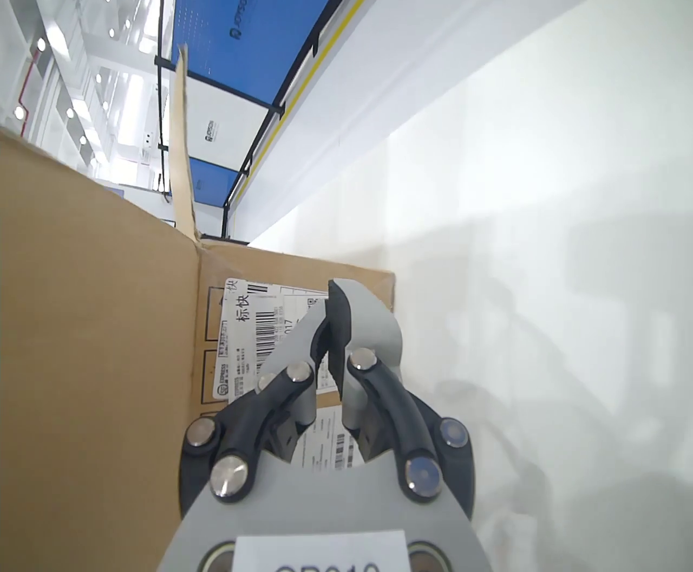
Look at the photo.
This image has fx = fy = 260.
1. Is pixel (294, 344) in front of pixel (399, 232), as seen from the camera?
Yes
2. Next: pixel (301, 363) or pixel (603, 293), which is closer to the camera?
pixel (301, 363)
3. How far off is pixel (590, 278) from whoever took this picture? I need it in meters. Round it. Digits only.
0.12
4. how far apart pixel (399, 232) and pixel (294, 344)
I need it in meters. Round it. Digits only.
0.17
5. Give the depth of pixel (453, 93) relative to the camera. I need it in meters. Round it. Digits only.
0.19
6. Compute the depth of pixel (495, 173) in camera coordinates. I need it in meters. Round it. Digits only.
0.16
7. Please determine how far apart pixel (495, 173) and pixel (603, 293) are. I need it in meters. Round it. Digits only.
0.09
